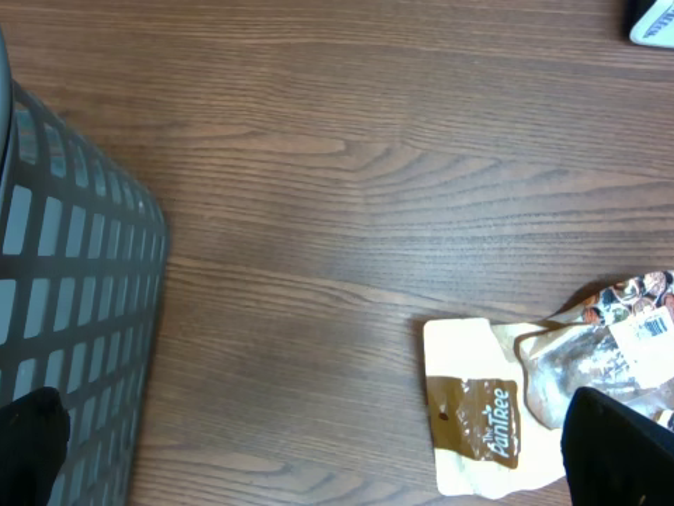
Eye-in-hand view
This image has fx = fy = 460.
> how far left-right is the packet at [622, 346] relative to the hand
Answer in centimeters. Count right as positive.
24
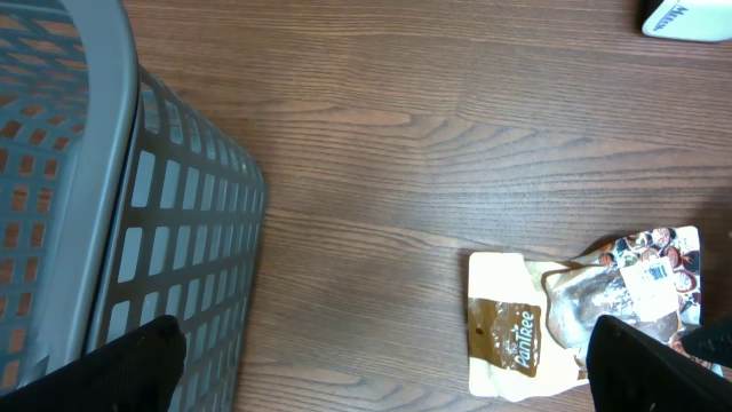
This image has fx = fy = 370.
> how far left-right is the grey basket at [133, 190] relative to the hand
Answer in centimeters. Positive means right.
-10
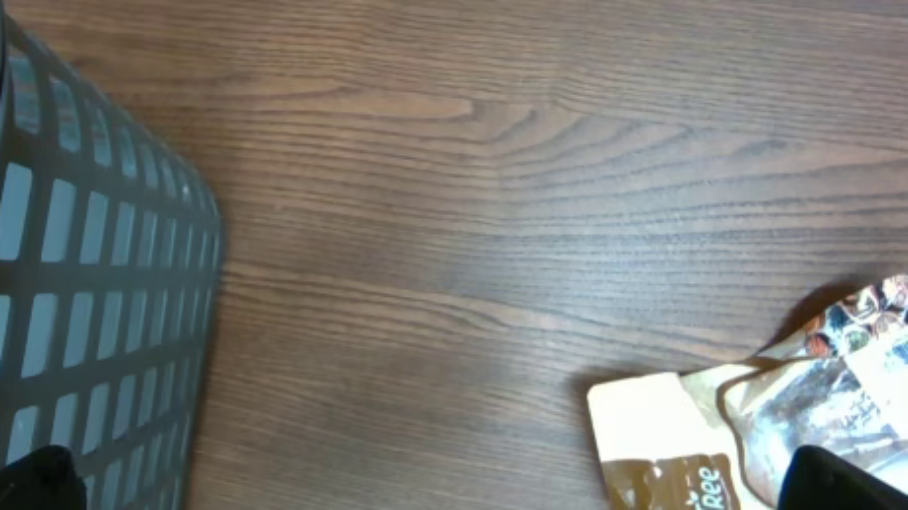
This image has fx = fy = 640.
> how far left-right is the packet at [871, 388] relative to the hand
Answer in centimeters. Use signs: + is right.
25
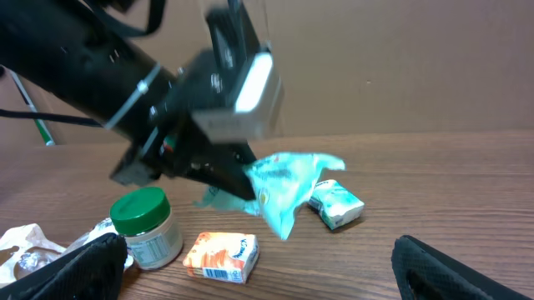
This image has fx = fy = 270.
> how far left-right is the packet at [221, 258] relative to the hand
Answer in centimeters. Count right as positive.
-5
